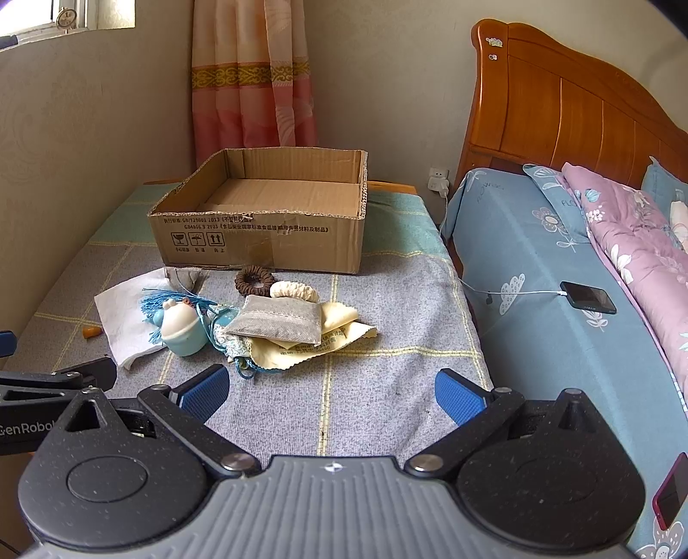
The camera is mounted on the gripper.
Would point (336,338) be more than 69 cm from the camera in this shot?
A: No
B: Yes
A
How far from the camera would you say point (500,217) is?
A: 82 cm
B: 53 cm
A
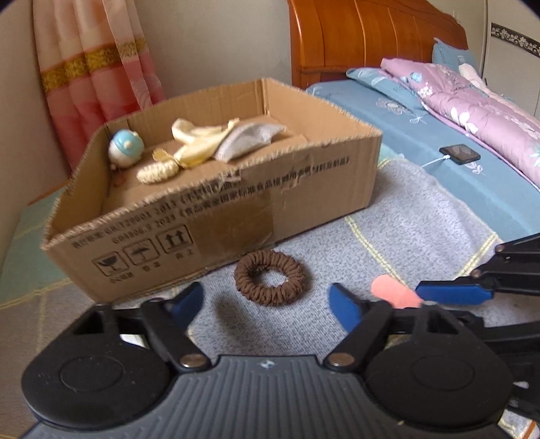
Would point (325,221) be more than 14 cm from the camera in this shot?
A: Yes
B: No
A
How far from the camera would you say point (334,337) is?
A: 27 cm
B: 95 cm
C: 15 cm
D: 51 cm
C
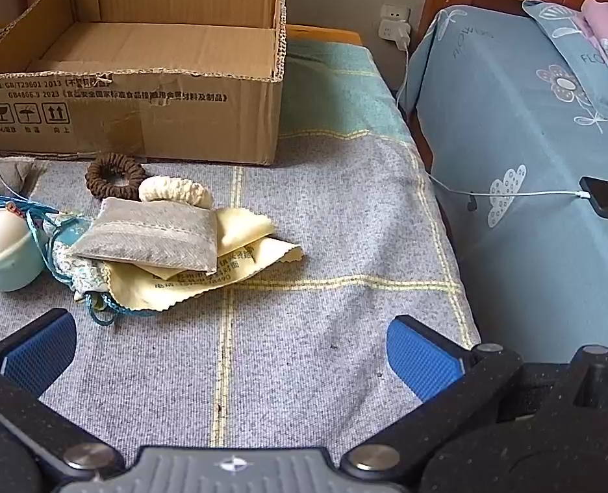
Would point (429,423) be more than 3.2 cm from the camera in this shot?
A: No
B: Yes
B
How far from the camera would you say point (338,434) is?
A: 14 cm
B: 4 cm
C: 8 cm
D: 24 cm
D
